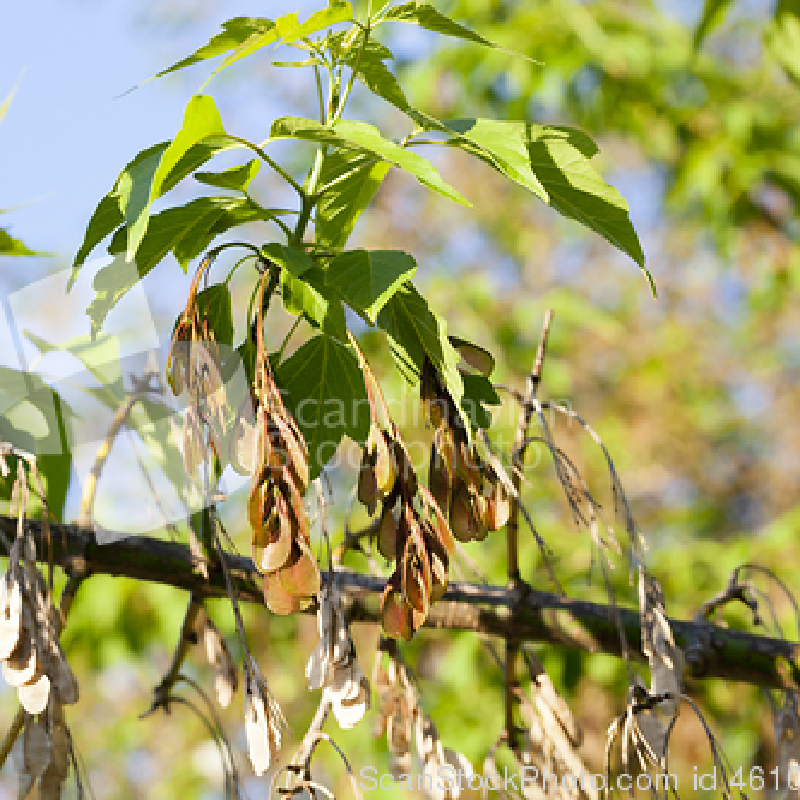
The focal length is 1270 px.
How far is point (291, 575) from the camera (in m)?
0.59
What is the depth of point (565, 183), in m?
0.65
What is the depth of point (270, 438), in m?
0.59
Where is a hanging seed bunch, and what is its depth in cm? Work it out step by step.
Pixel: (402, 520)
Edge pixels: (354, 339), (421, 625)
Size in pixels = √((421 − 354)² + (625 − 339)²) = 294 px
Real size ≈ 14.3 cm
Distance = focal length × real size ÷ size in pixels = 1270 × 14.3 ÷ 294 = 61.8 cm
